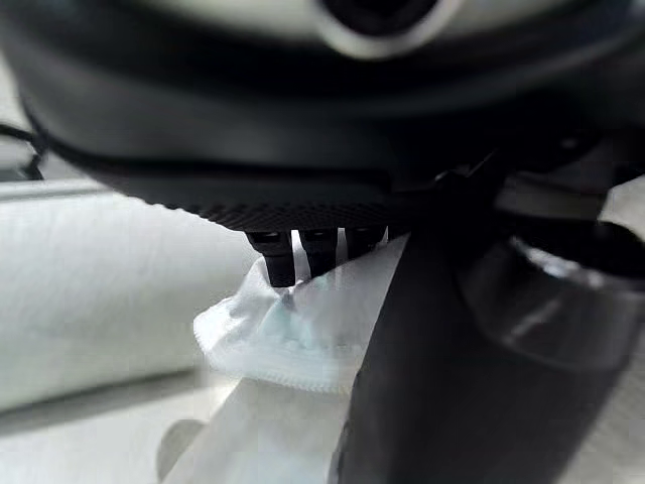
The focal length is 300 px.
Operator: How far off is point (491, 389) from whoever took this picture?
Robot: 2.8 in.
Operator: What is the depth value of point (598, 145)?
Robot: 2.5 in.
Operator: From this vantage point, how far off is point (321, 300)?
Robot: 5.1 in.
Operator: Find out if point (192, 194) is farther than 1 in from the camera
Yes or no?
Robot: Yes.
Operator: What's the depth of point (571, 185) in this frame?
Robot: 2.5 in.
Operator: What's the distance from my viewpoint to point (95, 137)?
Robot: 2.4 in.
Operator: what is distance of point (563, 417) to the camera
Robot: 2.7 in.
